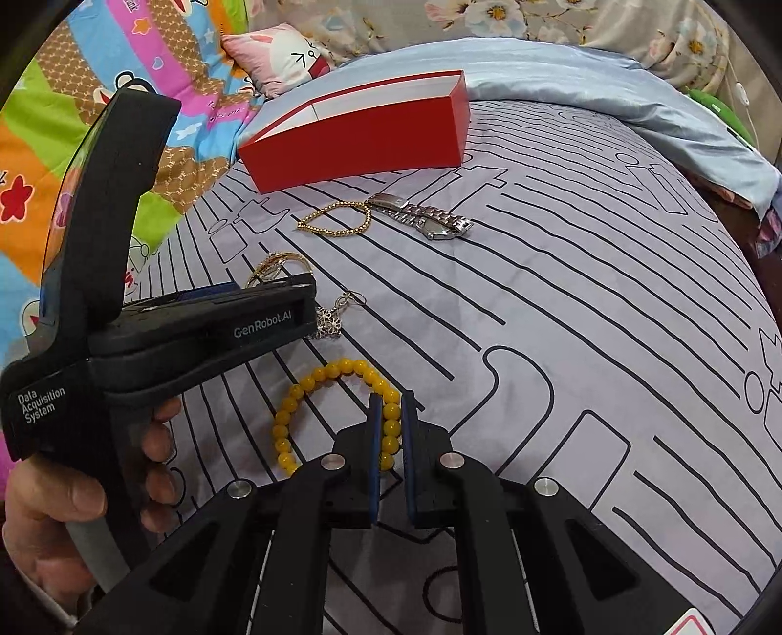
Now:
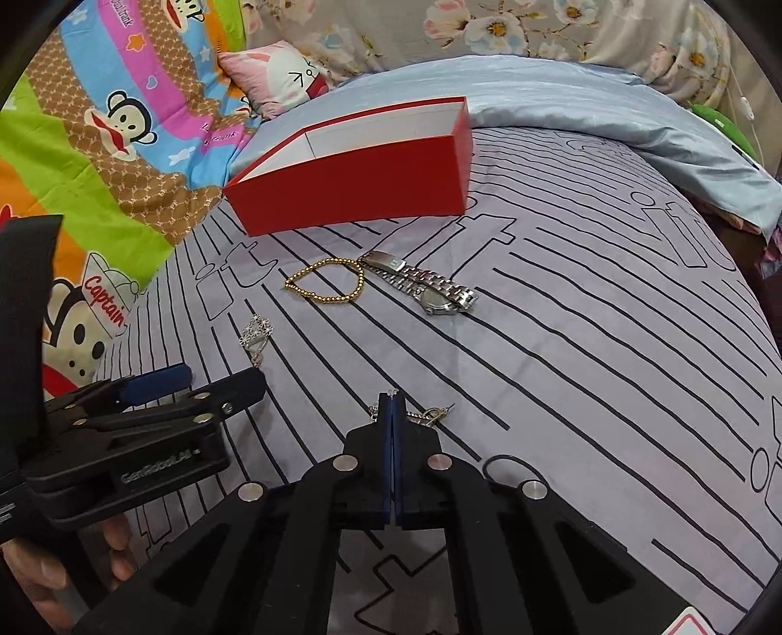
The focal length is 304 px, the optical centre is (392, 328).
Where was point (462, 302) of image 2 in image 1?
[459, 226]
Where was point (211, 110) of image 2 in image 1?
[216, 89]
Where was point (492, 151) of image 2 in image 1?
[488, 119]
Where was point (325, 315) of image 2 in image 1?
[336, 245]
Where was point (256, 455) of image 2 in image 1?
[268, 366]
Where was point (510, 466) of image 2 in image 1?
[509, 357]
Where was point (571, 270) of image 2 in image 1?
[557, 207]
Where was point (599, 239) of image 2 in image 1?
[584, 185]
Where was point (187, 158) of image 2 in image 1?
[194, 133]
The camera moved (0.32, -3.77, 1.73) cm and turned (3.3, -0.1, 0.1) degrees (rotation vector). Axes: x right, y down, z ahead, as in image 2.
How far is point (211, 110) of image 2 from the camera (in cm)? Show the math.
In image 1: (216, 89)
Lens distortion: too large to triangulate
Depth ≈ 54.4 cm
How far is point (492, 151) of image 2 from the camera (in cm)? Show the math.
In image 1: (488, 119)
Lens distortion: too large to triangulate
Depth ≈ 28.8 cm
